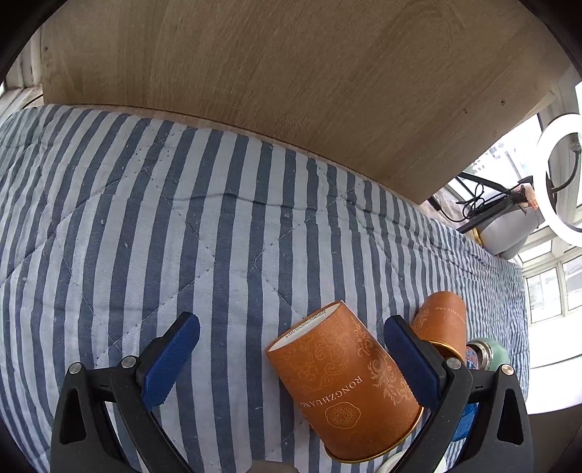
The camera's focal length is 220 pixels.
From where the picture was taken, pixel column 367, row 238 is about 21.7 cm away.
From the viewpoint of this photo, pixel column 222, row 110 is 18.4 cm away.
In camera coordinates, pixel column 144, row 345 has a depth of 10.8 cm.
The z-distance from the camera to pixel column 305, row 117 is 19.8 cm.
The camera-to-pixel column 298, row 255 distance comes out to 17.5 cm.
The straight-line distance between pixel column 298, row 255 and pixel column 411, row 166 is 19.8 cm.
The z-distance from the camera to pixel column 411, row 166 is 24.6 cm.
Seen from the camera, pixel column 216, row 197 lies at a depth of 15.8 cm.
